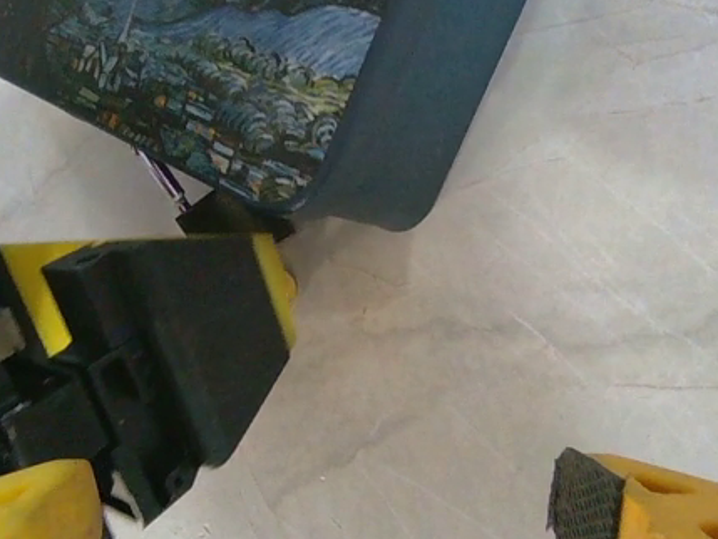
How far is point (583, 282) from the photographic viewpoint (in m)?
0.189

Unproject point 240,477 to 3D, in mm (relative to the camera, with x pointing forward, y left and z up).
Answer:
(237, 43, -75)

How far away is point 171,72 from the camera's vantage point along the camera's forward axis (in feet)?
0.527

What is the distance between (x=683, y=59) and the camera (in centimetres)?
18.0

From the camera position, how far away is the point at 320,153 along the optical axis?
14.1cm

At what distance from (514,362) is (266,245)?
0.265 feet

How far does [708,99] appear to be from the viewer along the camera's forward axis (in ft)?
0.581

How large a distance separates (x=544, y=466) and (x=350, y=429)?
62 millimetres

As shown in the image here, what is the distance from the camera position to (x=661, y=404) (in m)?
0.180

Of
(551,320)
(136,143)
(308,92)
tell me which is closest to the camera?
(308,92)

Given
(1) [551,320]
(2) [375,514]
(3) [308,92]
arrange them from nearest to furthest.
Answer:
(3) [308,92] → (1) [551,320] → (2) [375,514]

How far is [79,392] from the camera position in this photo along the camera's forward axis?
0.449 feet

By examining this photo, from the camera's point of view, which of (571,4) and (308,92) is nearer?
(308,92)

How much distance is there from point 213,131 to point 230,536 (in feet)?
0.508

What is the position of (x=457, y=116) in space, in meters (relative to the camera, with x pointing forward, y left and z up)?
(0.188, -0.028, 0.044)

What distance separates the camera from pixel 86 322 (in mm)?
141

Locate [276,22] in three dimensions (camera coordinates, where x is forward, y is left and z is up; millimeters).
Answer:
(147, 19, 56)

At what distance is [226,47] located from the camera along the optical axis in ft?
0.503

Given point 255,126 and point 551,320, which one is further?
point 551,320

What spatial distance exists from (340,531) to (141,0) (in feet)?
0.567

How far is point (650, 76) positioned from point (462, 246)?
7.0 centimetres

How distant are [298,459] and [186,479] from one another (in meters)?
0.075

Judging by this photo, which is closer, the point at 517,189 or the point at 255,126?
the point at 255,126
